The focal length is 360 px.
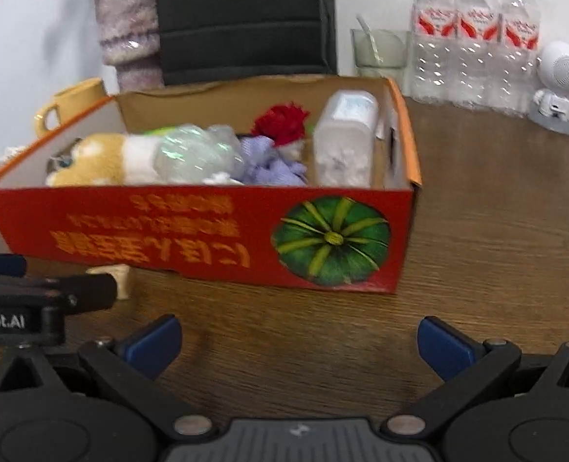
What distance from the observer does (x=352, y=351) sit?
0.172 metres

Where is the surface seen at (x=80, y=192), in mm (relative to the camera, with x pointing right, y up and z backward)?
(-122, 23, -192)

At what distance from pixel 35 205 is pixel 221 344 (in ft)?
0.530

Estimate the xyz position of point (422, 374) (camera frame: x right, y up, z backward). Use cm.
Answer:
(6.5, -6.9, -15.5)

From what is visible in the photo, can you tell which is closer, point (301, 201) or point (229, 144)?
point (301, 201)

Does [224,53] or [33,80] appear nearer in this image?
[224,53]

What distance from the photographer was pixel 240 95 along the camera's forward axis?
1.207ft

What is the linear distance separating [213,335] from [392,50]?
0.458 metres

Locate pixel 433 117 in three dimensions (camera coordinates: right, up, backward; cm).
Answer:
(19.5, 15.0, -43.5)

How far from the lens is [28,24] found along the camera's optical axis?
2.100 ft

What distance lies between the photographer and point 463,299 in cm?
19.0

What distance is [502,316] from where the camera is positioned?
17.5 cm

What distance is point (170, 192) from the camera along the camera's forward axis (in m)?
0.178

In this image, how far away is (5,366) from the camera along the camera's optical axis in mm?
64

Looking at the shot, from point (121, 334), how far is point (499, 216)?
0.279 meters

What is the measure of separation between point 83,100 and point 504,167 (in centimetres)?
57.8

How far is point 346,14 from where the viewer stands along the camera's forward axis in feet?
1.578

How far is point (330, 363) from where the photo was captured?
0.168 meters

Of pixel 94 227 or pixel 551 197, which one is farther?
pixel 551 197

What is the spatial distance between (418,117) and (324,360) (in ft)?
1.223

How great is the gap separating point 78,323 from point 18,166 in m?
0.175

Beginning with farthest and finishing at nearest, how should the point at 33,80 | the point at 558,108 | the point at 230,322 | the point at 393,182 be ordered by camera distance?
1. the point at 33,80
2. the point at 558,108
3. the point at 393,182
4. the point at 230,322

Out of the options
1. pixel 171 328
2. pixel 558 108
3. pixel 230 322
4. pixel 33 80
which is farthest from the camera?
pixel 33 80
